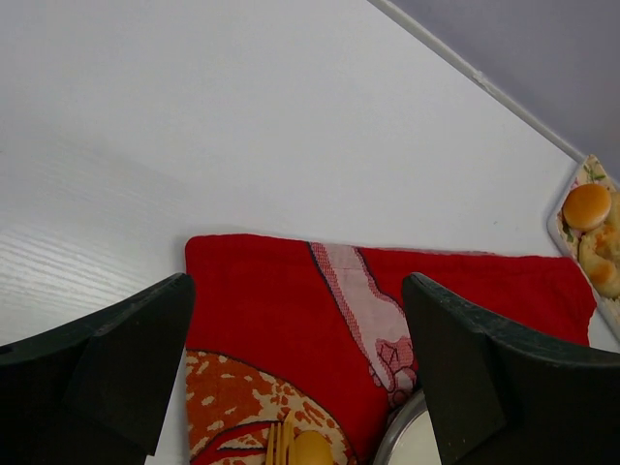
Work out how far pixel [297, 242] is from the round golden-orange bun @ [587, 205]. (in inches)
About 18.2 in, straight-line.
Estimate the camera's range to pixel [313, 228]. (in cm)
About 34.9 cm.
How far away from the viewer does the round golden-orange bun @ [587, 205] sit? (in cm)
That's 53.9 cm.
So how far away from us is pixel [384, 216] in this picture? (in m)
The depth is 0.394 m.
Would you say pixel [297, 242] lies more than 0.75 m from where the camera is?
no
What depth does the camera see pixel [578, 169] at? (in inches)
24.2 in from the camera.
